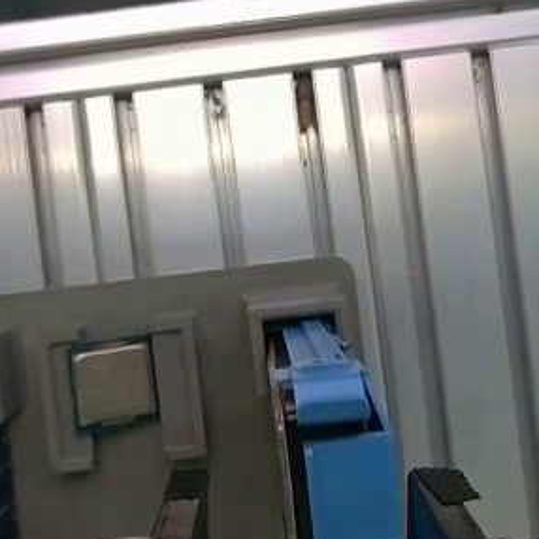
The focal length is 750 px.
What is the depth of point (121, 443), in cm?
31.7
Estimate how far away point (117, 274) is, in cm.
32.8
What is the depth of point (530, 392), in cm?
33.2
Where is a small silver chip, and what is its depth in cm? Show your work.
Location: (114, 387)
Edge pixels: (107, 346), (117, 423)
Size in pixels = √((117 − 107)² + (423 − 346)²) = 78 px
Real size ≈ 3.2 cm
Distance from the camera = focal length × real size / size in pixels = 750 × 3.2 / 78 = 30.8 cm
